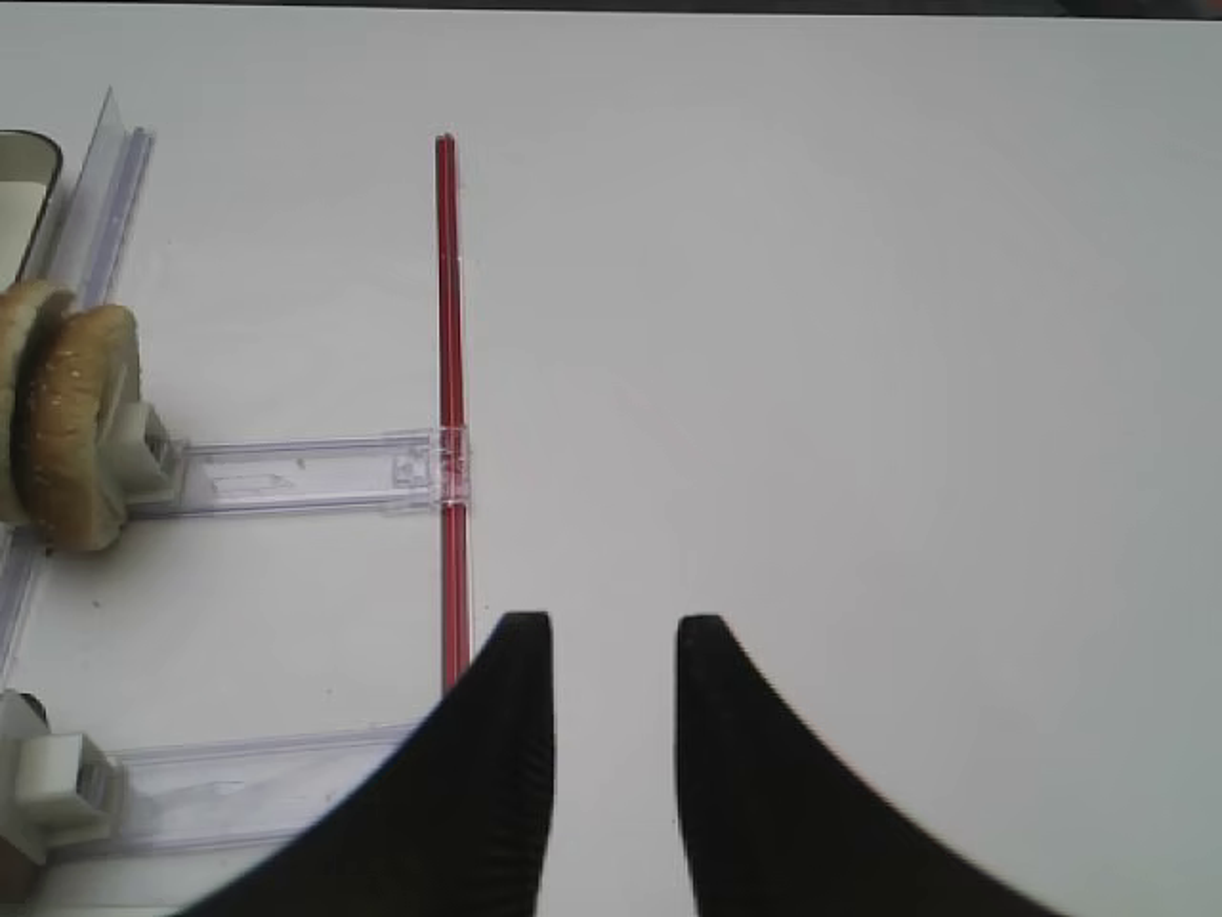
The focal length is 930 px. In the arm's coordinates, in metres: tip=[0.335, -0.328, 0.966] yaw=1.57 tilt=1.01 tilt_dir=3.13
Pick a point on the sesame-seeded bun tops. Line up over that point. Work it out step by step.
Sesame-seeded bun tops: pixel (71, 419)
Spot straight below the gripper: below the image
Gap right in the image: about -0.175 m
Gap up in the image: about 0.143 m
Image right, in the arm's axes = (cos(yaw), sin(yaw)) = (cos(1.57), sin(1.57)) = (0.001, 1.000)
Image up, in the arm's axes = (-sin(yaw), cos(yaw)) = (-1.000, 0.001)
Move = gap right * image right + gap up * image up = -0.175 * (0.001, 1.000) + 0.143 * (-1.000, 0.001) = (-0.143, -0.175) m
Target = tip + move = (0.335, -0.328) + (-0.143, -0.175) = (0.192, -0.503) m
Distance to move = sqrt((-0.143)^2 + (-0.175)^2) = 0.226 m
Lined up before the move (within 0.02 m)? 0.226 >= 0.02, so no
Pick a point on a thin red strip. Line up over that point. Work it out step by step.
Thin red strip: pixel (453, 404)
Spot straight below the gripper: below the image
Gap right in the image: about -0.065 m
Gap up in the image: about 0.217 m
Image right, in the arm's axes = (cos(yaw), sin(yaw)) = (cos(1.57), sin(1.57)) = (0.001, 1.000)
Image up, in the arm's axes = (-sin(yaw), cos(yaw)) = (-1.000, 0.001)
Move = gap right * image right + gap up * image up = -0.065 * (0.001, 1.000) + 0.217 * (-1.000, 0.001) = (-0.217, -0.065) m
Target = tip + move = (0.335, -0.328) + (-0.217, -0.065) = (0.118, -0.393) m
Distance to move = sqrt((-0.217)^2 + (-0.065)^2) = 0.227 m
Lined up before the move (within 0.02 m)? 0.227 >= 0.02, so no
